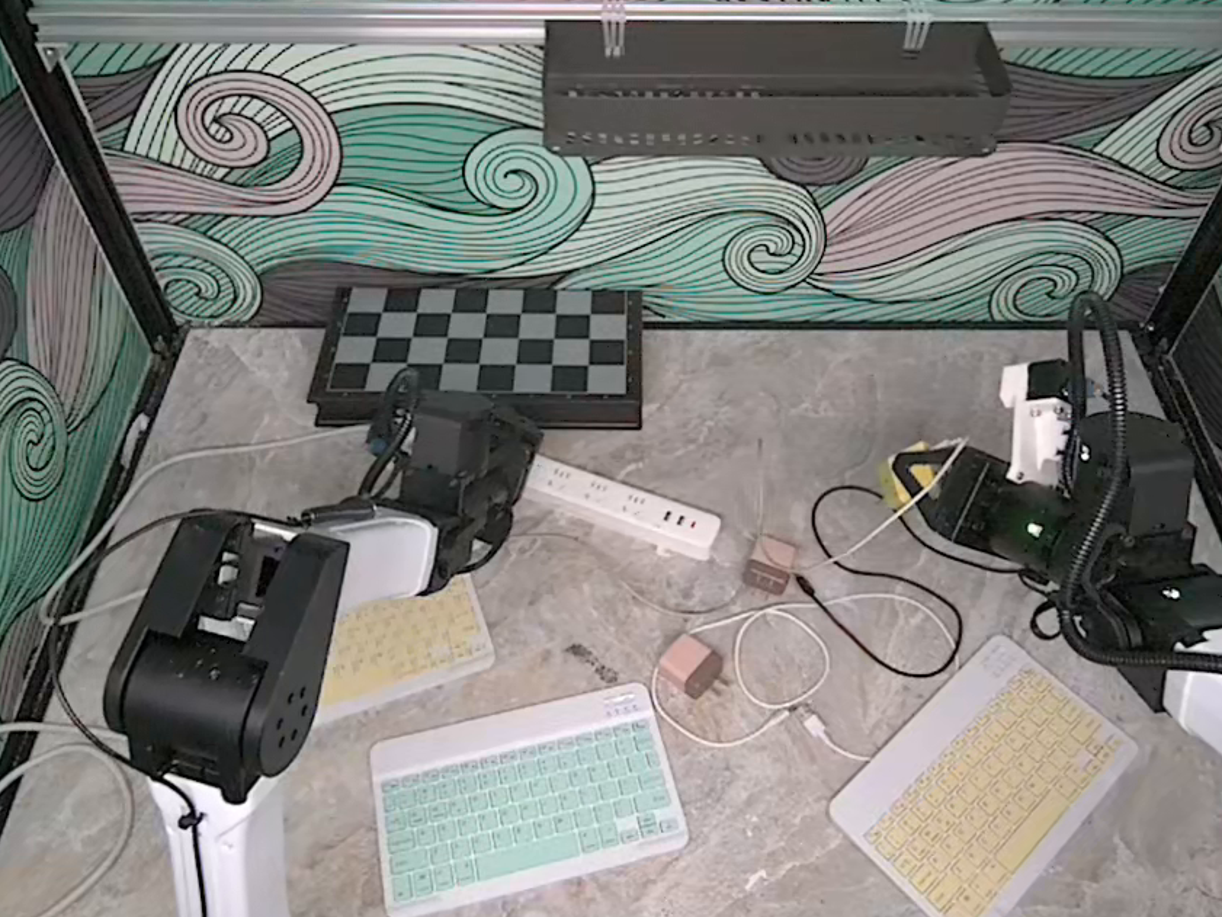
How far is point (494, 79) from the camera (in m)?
1.04
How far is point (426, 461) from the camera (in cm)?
82.1
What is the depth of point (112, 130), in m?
1.08
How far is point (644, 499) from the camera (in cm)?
105.9
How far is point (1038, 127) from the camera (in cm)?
107.3
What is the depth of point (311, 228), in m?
1.15
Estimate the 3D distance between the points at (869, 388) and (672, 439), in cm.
23.7
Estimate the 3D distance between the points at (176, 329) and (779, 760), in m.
0.86
